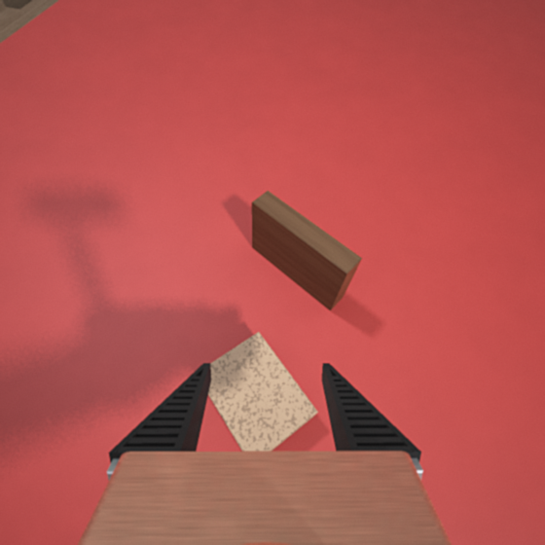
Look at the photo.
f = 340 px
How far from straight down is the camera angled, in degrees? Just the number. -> 31
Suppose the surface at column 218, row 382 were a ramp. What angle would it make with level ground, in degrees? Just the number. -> 0
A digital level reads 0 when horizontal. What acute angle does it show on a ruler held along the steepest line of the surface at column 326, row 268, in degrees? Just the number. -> 90
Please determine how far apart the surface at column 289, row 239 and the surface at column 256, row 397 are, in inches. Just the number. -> 5
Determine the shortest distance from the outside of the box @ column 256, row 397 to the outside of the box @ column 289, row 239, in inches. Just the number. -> 3
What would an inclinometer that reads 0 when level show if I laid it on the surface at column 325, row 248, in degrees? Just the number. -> 1
